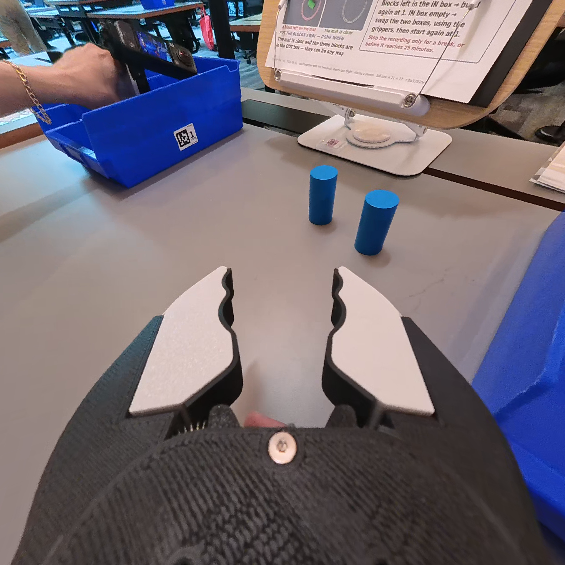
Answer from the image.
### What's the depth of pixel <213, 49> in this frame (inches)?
approximately 178.1 inches

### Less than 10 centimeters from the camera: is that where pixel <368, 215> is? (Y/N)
N

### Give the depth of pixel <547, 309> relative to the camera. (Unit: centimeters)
approximately 12.0 centimeters

